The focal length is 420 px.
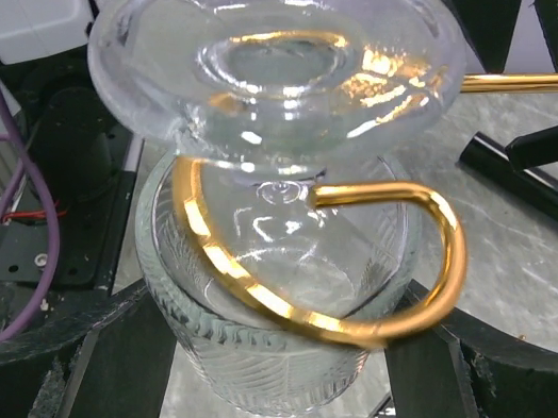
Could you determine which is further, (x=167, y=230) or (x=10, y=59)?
(x=10, y=59)

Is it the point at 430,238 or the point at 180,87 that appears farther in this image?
the point at 430,238

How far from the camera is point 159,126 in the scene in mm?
74

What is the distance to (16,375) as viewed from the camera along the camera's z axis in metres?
0.063

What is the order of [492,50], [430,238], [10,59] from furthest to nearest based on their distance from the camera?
[430,238] → [492,50] → [10,59]

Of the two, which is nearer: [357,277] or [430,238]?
[357,277]

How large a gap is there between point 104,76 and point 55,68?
20.4 cm

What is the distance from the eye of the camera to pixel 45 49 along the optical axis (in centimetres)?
23.9

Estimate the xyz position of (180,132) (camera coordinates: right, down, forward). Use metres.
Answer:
(-0.017, -0.013, 0.073)

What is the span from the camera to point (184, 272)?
0.093 meters

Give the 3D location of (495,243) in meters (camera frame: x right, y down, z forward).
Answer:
(0.214, 0.034, 0.402)

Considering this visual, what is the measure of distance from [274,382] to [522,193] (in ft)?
1.375

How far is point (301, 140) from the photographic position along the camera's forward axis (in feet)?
0.237

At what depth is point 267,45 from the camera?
87mm

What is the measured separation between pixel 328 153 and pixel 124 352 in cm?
6.8

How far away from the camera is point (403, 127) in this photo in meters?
0.075

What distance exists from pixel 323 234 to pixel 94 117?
0.228 meters

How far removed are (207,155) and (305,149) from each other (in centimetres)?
1.7

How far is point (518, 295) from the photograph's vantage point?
0.370m

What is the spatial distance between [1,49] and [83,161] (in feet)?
0.312

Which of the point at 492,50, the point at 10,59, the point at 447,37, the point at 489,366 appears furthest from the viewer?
the point at 492,50

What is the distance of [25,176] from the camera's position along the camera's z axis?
350 millimetres

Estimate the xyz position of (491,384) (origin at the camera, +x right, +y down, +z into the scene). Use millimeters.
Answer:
(32, 26, 60)
